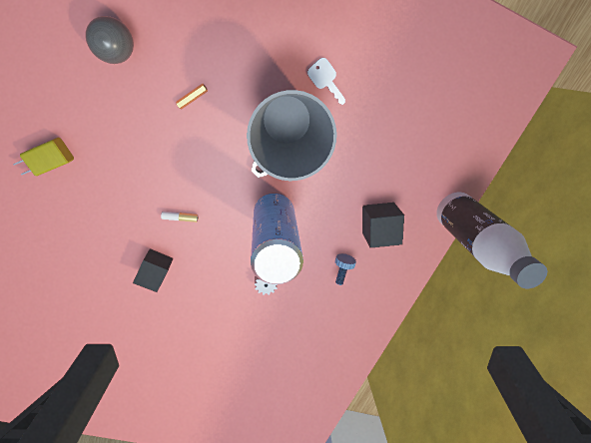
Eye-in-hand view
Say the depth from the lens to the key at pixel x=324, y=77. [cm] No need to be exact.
Maybe 42 centimeters.
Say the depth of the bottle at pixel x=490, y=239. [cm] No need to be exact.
Maybe 39 centimeters.
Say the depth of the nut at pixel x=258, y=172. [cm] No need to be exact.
Maybe 46 centimeters.
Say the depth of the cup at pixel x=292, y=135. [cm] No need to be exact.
Maybe 44 centimeters.
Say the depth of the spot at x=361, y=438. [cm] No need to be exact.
Maybe 164 centimeters.
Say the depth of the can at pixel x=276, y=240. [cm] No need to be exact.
Maybe 36 centimeters.
